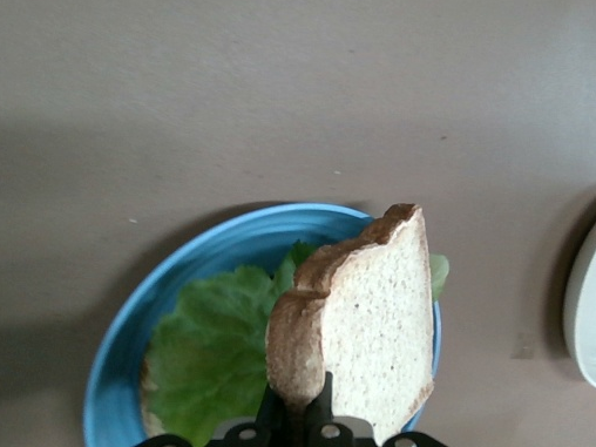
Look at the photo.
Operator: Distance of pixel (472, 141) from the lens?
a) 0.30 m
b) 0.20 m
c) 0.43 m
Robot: a
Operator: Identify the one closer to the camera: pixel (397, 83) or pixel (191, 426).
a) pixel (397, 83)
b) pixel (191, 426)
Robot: b
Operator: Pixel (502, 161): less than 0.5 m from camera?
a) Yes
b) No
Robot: a
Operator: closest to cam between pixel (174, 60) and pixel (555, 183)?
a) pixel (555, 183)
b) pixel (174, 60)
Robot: b
